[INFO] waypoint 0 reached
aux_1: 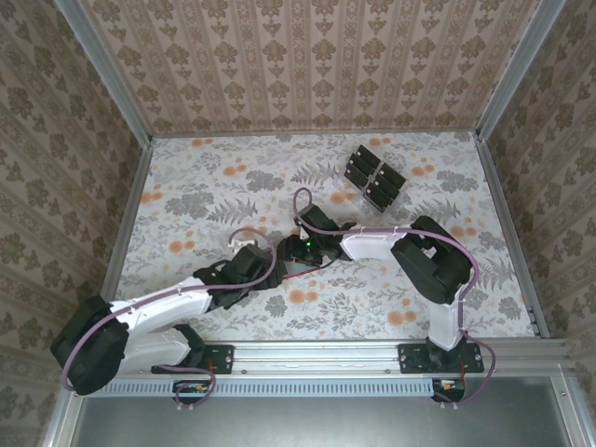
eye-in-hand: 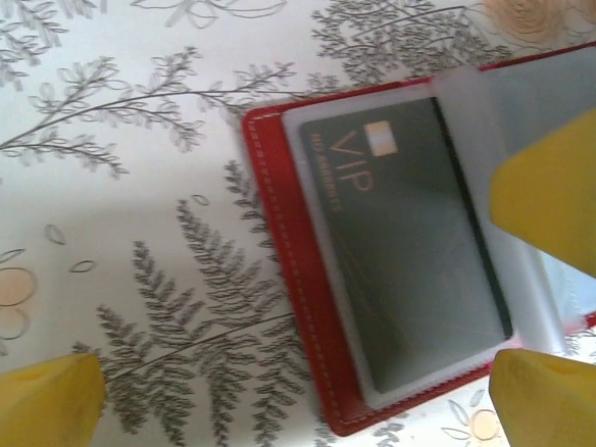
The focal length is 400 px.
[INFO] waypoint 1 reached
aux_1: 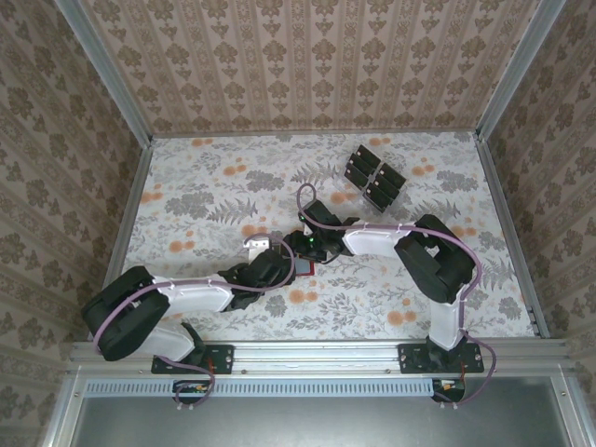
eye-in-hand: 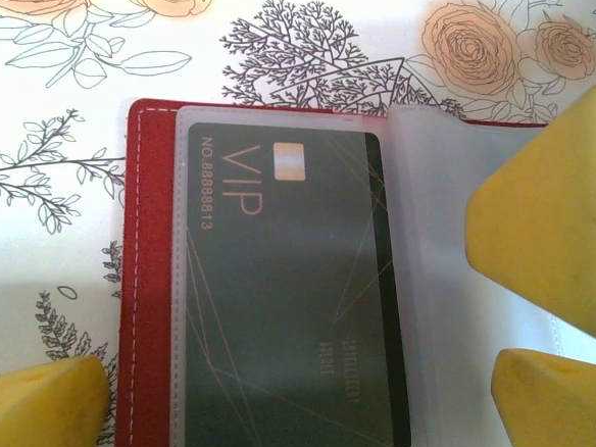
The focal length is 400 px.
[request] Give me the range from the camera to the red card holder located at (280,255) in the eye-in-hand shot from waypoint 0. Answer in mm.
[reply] ~121 mm
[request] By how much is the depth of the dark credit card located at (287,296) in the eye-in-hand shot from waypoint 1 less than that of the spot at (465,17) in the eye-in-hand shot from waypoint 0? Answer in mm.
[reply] 54 mm
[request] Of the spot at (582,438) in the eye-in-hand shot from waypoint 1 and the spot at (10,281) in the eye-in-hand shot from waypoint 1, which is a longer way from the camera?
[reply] The spot at (10,281) in the eye-in-hand shot from waypoint 1
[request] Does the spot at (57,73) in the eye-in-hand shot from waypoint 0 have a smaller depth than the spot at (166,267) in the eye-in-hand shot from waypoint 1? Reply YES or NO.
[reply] NO
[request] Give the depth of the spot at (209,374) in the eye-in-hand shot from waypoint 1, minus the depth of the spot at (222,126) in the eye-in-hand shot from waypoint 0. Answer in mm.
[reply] -36 mm
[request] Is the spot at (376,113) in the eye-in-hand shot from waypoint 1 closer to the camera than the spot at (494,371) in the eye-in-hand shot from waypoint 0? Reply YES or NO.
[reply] NO
